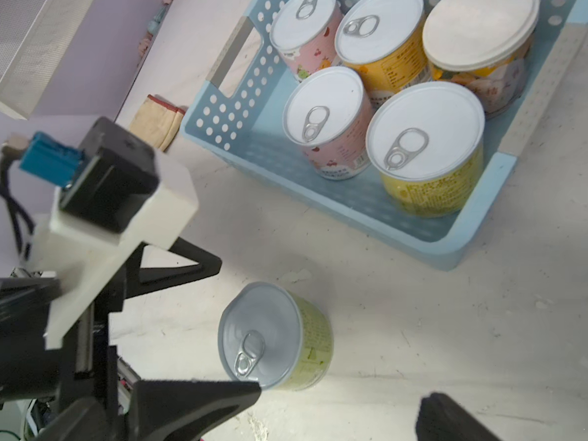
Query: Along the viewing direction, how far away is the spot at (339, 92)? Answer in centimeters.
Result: Roughly 29.6 cm
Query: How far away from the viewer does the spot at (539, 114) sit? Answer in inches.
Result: Roughly 7.7 in
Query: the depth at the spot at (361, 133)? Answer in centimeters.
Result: Roughly 29.3 cm
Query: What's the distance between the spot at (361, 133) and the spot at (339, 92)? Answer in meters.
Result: Roughly 0.039 m
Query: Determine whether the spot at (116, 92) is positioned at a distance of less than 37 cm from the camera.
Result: Nope
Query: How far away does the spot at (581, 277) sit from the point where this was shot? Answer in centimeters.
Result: Roughly 23.2 cm
